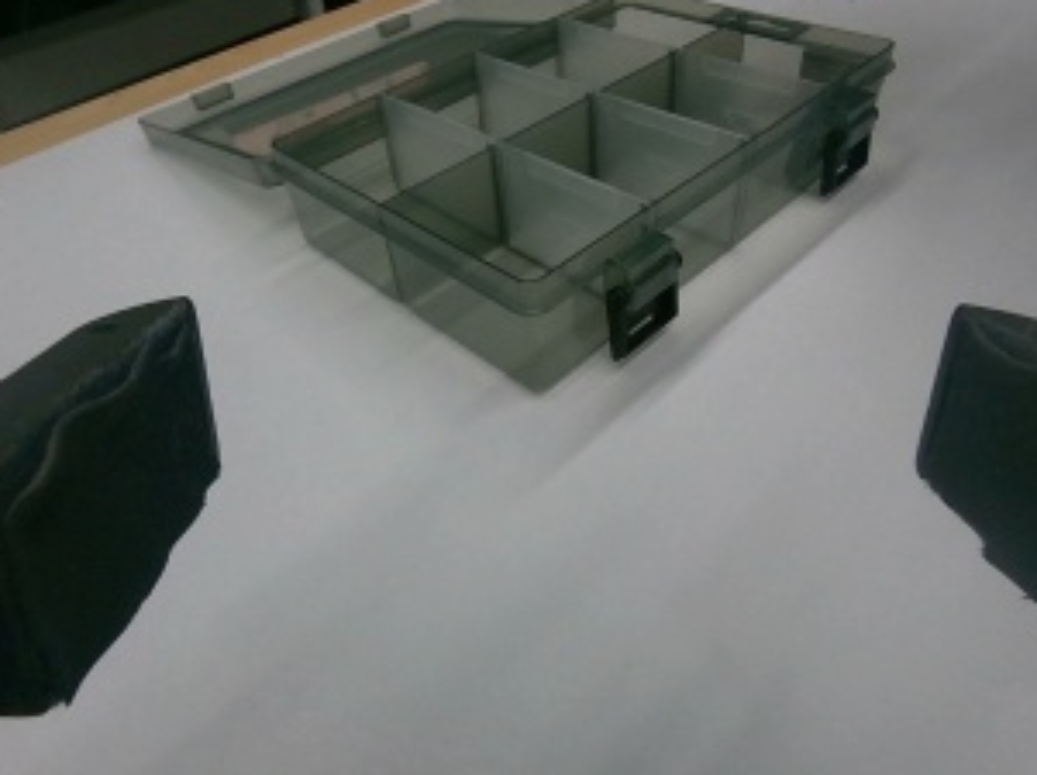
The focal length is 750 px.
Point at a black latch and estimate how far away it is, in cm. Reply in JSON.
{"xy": [642, 273], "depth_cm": 20.6}
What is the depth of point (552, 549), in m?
0.175
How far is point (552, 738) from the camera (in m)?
0.143
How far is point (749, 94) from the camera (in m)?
0.273
